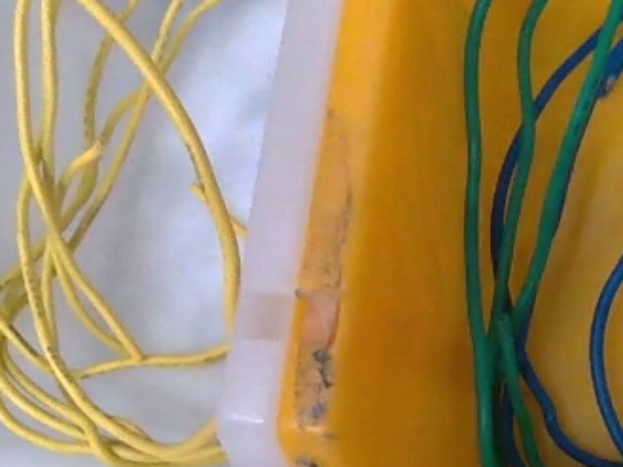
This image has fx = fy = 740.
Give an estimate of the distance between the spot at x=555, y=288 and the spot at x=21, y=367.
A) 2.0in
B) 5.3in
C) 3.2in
B
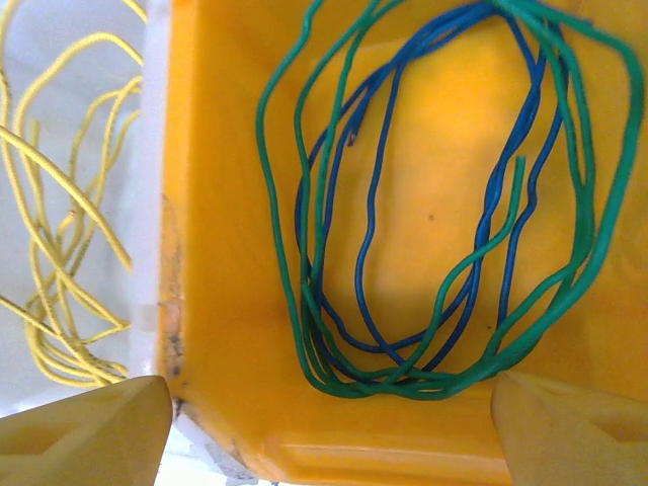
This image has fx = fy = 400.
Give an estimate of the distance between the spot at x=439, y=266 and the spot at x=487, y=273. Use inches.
0.7in
